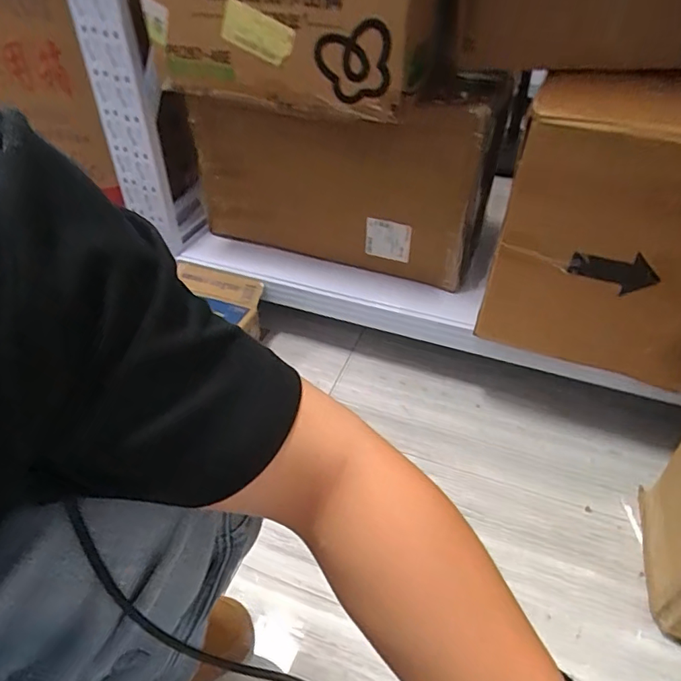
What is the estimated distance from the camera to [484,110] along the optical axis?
67.5 cm

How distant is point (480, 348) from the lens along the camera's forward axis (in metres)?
0.82

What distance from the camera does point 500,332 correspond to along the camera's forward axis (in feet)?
2.53

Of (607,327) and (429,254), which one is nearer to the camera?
(607,327)

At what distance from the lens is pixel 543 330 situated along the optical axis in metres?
0.74

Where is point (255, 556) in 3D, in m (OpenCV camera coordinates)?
(-0.113, 0.287, 0.663)

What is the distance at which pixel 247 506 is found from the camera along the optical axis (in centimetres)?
25.7

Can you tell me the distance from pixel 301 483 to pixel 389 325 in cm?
63.7

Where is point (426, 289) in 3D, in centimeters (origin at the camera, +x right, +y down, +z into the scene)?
(15.3, -9.0, 87.9)

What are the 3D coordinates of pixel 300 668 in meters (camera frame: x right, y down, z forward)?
(-0.046, 0.375, 0.569)

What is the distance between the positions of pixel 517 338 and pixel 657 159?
29.5 centimetres

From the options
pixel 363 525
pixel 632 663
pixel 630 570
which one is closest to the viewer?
pixel 363 525

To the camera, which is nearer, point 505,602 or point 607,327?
point 505,602

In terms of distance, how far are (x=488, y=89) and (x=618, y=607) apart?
76.6 cm

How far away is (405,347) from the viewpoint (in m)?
0.98

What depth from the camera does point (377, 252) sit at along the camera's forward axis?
902mm

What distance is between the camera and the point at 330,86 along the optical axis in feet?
2.18

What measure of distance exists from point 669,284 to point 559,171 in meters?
0.23

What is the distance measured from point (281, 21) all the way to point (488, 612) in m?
0.68

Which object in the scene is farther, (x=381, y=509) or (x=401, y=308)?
(x=401, y=308)

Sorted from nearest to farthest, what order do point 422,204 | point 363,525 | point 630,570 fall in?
point 363,525 → point 630,570 → point 422,204

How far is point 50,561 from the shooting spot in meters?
0.27

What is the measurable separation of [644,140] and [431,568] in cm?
55.4
